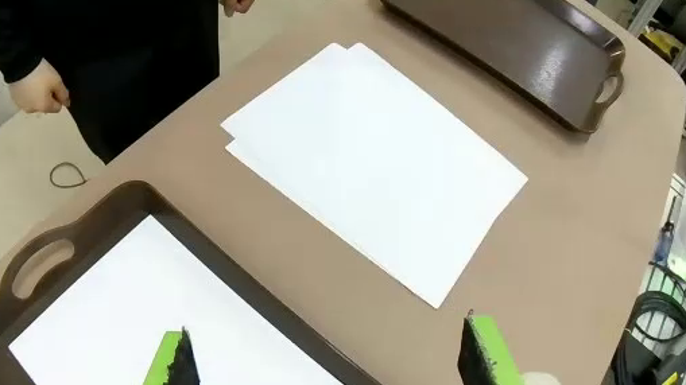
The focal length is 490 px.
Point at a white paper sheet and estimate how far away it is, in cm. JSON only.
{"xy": [347, 136], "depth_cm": 58.0}
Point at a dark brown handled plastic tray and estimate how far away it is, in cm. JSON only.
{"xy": [508, 23], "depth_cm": 71.7}
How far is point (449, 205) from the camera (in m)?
0.54
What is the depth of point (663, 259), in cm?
68.6
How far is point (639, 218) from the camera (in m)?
0.56
